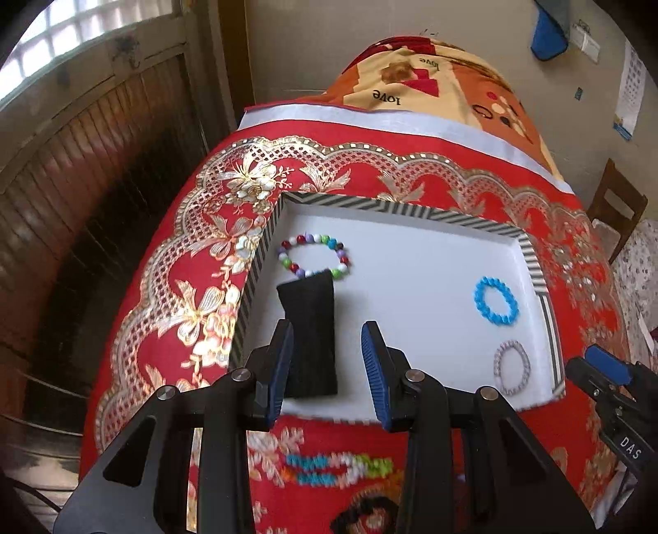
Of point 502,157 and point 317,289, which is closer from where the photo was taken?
point 317,289

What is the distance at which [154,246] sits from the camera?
0.925 feet

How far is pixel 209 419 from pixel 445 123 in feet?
1.55

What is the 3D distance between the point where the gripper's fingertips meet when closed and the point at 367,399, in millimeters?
106

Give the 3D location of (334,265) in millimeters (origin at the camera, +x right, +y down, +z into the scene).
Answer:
(9, -4, 269)

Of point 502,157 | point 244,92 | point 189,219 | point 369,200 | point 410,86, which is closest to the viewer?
point 369,200

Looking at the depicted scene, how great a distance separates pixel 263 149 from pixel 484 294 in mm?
366

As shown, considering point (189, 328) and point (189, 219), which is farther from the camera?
point (189, 219)

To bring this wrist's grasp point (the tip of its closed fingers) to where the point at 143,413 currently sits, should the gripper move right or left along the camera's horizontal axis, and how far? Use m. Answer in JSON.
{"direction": "left", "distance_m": 0.056}

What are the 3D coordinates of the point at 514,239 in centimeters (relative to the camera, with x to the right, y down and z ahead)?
(26.6, -4.2, 28.4)

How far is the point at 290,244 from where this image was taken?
0.910 ft

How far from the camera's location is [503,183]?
13.24 inches

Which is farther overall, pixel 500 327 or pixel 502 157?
pixel 502 157

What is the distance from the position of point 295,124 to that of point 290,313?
31.3 centimetres

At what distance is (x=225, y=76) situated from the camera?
477mm

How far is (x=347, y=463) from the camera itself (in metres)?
0.16

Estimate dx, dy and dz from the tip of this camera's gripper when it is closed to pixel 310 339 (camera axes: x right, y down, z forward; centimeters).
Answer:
(-1.1, 1.9, 5.6)

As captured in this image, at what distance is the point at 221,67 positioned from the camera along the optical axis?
451 millimetres

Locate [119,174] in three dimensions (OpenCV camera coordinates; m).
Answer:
(-0.351, -0.162, 0.304)

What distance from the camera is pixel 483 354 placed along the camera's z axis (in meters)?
0.21

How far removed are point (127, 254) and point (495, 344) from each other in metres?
0.57

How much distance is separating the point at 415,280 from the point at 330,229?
115 millimetres

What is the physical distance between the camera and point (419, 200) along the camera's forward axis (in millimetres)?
331

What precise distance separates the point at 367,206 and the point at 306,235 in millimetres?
78

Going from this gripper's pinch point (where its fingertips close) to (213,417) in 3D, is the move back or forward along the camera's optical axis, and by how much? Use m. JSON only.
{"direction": "back", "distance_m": 0.074}

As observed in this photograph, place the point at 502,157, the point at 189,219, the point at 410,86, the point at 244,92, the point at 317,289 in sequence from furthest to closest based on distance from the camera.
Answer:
1. the point at 244,92
2. the point at 410,86
3. the point at 502,157
4. the point at 189,219
5. the point at 317,289

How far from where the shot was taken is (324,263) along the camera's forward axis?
26.9 centimetres
